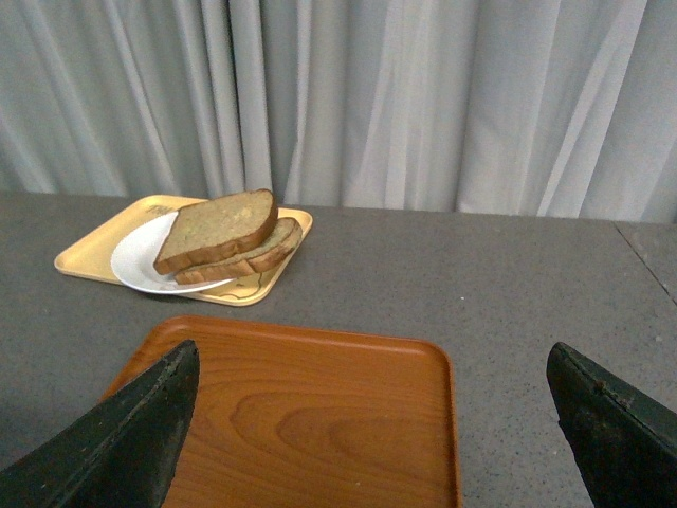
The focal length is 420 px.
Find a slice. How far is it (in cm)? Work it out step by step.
Position in the image: (215, 230)
Edge pixels: (163, 243), (276, 214)
Span in pixels = sqrt((276 - 163)^2 + (243 - 214)^2) = 117 px
Real span: about 14.1 cm
Distance = focal length * real span / span in pixels = 420 * 14.1 / 117 = 50.6 cm
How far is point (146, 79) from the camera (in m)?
0.635
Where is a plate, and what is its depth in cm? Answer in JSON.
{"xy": [132, 258], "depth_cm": 54.9}
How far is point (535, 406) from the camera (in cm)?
37.1
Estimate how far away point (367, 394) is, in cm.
38.4
